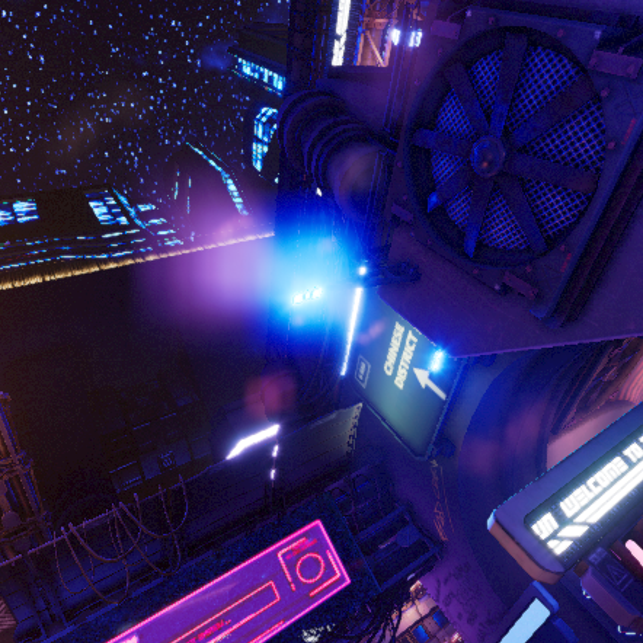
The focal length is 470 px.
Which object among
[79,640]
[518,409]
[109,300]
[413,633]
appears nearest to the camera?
[79,640]

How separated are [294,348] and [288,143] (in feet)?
50.9

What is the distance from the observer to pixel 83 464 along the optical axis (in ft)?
228

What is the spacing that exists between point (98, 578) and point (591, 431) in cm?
2406

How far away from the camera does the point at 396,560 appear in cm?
2140

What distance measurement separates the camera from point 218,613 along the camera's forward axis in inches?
698

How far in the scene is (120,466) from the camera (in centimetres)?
7450

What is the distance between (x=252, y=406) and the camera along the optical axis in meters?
56.9

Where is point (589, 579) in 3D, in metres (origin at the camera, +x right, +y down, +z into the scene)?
(2.97, 2.84, 5.46)

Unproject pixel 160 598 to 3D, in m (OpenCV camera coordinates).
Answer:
(-5.82, 9.93, 17.46)

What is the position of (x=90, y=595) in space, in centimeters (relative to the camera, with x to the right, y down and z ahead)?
(-812, 956, 1692)

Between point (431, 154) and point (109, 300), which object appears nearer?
point (431, 154)

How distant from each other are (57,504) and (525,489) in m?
67.4

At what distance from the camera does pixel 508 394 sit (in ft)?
62.0

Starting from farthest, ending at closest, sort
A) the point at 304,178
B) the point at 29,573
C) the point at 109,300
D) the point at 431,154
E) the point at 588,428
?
the point at 109,300, the point at 304,178, the point at 588,428, the point at 29,573, the point at 431,154

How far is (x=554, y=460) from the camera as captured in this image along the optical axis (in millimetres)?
23499

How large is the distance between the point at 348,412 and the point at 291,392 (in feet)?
30.0

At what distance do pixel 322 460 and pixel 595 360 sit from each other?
480 inches

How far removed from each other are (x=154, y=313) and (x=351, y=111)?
6828 cm

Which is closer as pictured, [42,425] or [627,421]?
[627,421]

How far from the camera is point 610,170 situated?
6.11m

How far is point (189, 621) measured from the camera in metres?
17.3

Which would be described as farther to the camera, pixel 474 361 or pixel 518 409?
pixel 518 409
